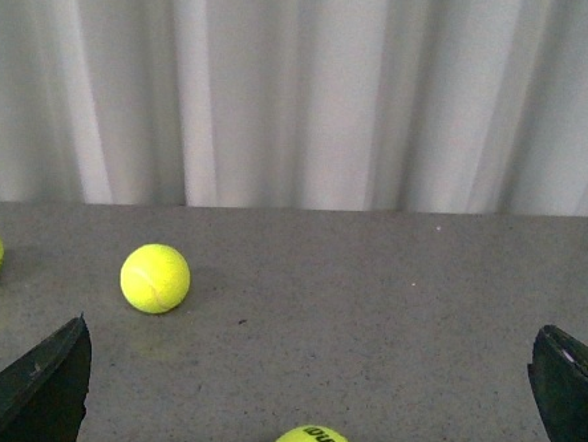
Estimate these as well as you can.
[request] Tell me the distance between the camera and point (175, 96).
[reply] Approx. 648 millimeters.
[request] What's the depth to point (170, 12)?
[reply] Approx. 595 millimeters.
[request] Checking: how far is point (80, 163) from my camera right now?
[reply] Approx. 679 millimeters.
[request] Quick sanity check: point (41, 364) more than 200 millimeters out from the camera? Return a boolean.
[reply] False
[request] Camera-wise, point (510, 189) or point (406, 300), which is closer?
[reply] Point (406, 300).
[request] How far are point (570, 297) and point (41, 364) from each other?
[reply] Approx. 607 millimeters.
[request] How far does point (170, 12) sit from point (406, 300)?
[reply] Approx. 415 millimeters.
